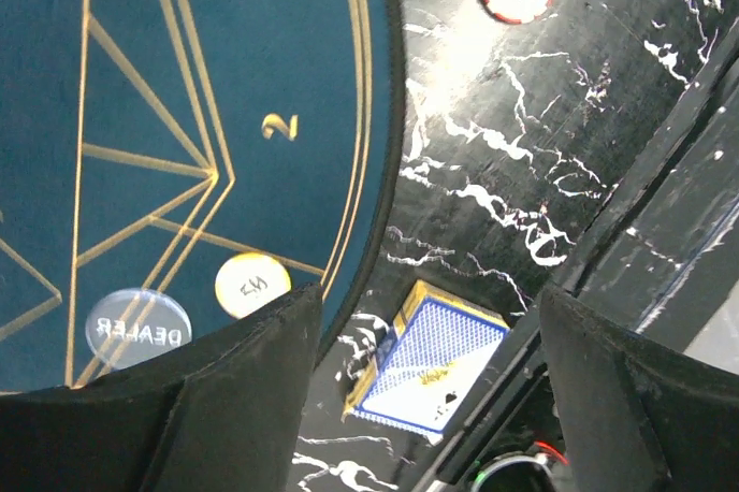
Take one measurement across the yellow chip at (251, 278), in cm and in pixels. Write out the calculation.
Actual size ~ 4.0 cm
Edges: (217, 299), (279, 263)
Apparent size = sqrt((279 - 217)**2 + (299 - 263)**2) = 72 px
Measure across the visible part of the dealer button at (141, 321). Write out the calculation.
Actual size ~ 5.3 cm
Edges: (88, 341), (182, 307)
Apparent size = sqrt((182 - 88)**2 + (341 - 307)**2) = 100 px
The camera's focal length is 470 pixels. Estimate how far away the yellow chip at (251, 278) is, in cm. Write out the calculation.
Distance from the camera = focal length * actual size / apparent size = 470 * 4.0 / 72 = 26.1 cm
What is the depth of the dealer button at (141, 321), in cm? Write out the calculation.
Distance from the camera = focal length * actual size / apparent size = 470 * 5.3 / 100 = 24.9 cm
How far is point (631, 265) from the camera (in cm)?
33.3
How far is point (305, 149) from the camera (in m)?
0.242
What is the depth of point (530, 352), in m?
0.345
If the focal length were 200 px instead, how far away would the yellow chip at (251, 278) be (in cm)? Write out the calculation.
Distance from the camera = focal length * actual size / apparent size = 200 * 4.0 / 72 = 11.1 cm
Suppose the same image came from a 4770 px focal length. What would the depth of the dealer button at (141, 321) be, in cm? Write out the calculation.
Distance from the camera = focal length * actual size / apparent size = 4770 * 5.3 / 100 = 252.8 cm
